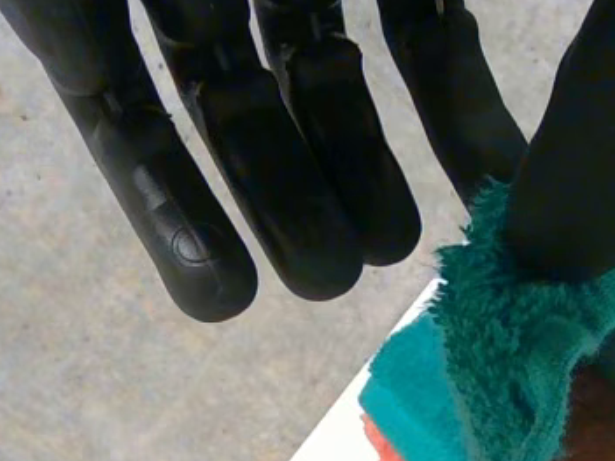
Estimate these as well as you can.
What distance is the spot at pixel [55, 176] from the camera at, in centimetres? About 63.8 cm.
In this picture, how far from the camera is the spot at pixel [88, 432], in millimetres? About 641 mm.
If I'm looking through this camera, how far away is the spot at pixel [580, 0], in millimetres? About 690 mm.
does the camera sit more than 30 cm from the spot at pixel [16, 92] Yes.
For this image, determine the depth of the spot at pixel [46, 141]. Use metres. About 0.638 m.
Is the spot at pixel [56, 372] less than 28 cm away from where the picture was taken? No.
